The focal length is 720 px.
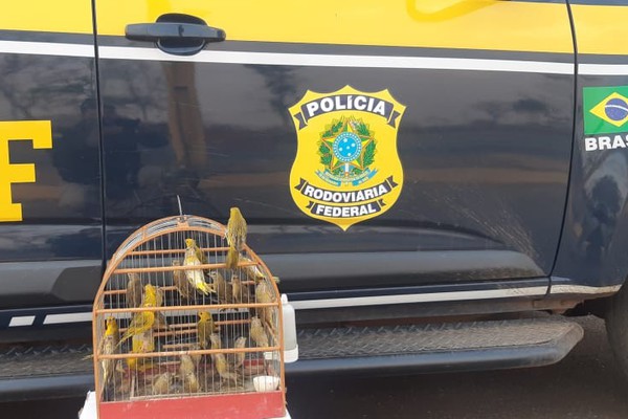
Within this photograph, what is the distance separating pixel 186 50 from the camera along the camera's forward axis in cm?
246

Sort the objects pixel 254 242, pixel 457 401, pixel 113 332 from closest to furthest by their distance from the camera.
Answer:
1. pixel 113 332
2. pixel 254 242
3. pixel 457 401

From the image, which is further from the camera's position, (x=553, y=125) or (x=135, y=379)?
(x=553, y=125)

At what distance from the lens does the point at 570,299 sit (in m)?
2.92

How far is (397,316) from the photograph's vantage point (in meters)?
2.80

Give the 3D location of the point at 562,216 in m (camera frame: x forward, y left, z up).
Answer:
(2.80, -0.96, -0.03)

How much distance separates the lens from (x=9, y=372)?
2416 millimetres

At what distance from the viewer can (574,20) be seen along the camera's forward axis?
8.93 feet

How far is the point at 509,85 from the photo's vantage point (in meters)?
2.68

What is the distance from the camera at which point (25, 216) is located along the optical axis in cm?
242

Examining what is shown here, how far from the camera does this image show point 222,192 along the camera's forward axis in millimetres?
2549

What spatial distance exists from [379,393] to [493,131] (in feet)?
4.82

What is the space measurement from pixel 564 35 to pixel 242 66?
1.22 metres

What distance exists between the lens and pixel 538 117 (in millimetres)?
2719

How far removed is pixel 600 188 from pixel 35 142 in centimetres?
206

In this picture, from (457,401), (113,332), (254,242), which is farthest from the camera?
(457,401)

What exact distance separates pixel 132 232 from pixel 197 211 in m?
0.23

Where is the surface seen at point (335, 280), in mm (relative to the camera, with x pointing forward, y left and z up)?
(2674, -80, -262)

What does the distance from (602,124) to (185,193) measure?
1584mm

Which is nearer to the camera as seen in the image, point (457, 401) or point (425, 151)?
point (425, 151)

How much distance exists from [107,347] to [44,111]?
0.83 meters

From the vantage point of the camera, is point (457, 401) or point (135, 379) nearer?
point (135, 379)

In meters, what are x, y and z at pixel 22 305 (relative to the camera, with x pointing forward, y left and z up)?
(2.46, 1.00, -0.33)
